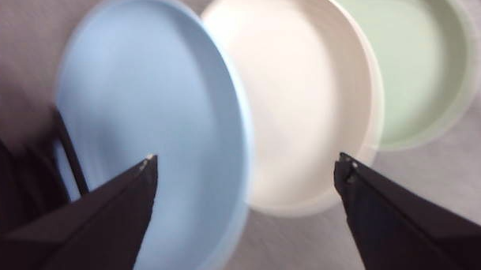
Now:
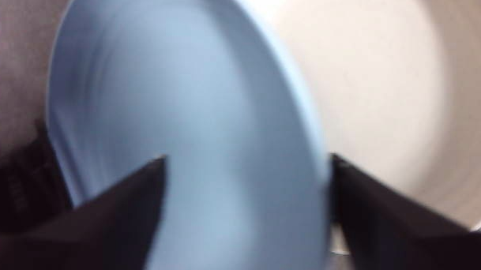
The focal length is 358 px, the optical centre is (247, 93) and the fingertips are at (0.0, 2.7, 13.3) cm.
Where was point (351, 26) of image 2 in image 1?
[275, 50]
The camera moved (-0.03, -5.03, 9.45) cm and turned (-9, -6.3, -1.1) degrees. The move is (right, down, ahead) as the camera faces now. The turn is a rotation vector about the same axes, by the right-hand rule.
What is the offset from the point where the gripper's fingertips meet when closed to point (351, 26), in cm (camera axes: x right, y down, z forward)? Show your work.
In image 1: (275, 50)
Lens distortion: small
With the camera's turn undone = (275, 50) rotated by (9, 6.3, 1.1) degrees = (318, -9)
Parallax in y = -9 - 26 = -35 px
Pixels from centre = -9 - 93 = -102 px
Depth = (focal length * move down - pixels from centre * move ahead) / parallax = (358 * (-5.03) - (-102) * 9.45) / (-35) = (-1800.74 - (-963.9)) / (-35) = -836.84 / (-35) = 23.9 cm
Right of the camera = (x - centre x) * depth / focal length = (351 - 247) * 23.9 / 358 = 6.9 cm
Down from the camera = (y - centre y) * depth / focal length = (26 - 93) * 23.9 / 358 = -4.5 cm
From the fingertips = (right, down, depth) - fingertips = (6.9, -4.5, 23.9) - (0.0, 2.7, 13.3) = (6.9, -7.2, 10.6) cm
Is that point where the fingertips would close? no
